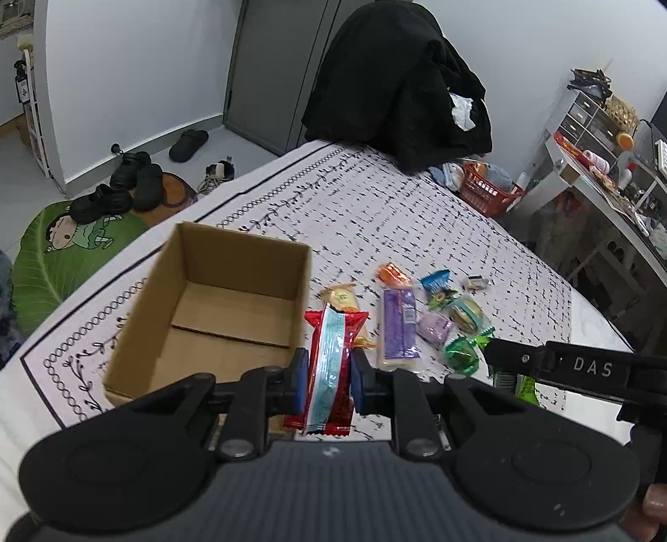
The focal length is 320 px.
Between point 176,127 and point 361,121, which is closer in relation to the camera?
point 361,121

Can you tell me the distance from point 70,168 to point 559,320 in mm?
1611

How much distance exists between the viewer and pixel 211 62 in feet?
3.857

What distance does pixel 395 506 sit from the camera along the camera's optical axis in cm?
4.2

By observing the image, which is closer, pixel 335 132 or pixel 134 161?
pixel 335 132

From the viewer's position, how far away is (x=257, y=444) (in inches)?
2.37

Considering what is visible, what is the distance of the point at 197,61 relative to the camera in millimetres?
1109

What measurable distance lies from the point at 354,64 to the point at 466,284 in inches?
19.69

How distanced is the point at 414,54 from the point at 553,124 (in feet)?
1.884

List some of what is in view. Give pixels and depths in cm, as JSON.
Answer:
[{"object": "bed", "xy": [375, 200], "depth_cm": 57.3}, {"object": "red packet", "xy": [331, 369], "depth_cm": 13.5}]

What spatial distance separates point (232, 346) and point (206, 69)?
142.7cm

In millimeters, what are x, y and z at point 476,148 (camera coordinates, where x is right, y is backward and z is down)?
(402, -782, -347)

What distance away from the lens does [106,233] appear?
883 mm

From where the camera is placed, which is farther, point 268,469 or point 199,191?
point 199,191

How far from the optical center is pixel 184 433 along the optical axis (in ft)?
0.195

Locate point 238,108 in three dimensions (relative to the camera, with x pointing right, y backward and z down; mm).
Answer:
(-489, -1434, -844)

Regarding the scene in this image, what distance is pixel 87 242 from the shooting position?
0.838 metres

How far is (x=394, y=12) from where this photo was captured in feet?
1.672
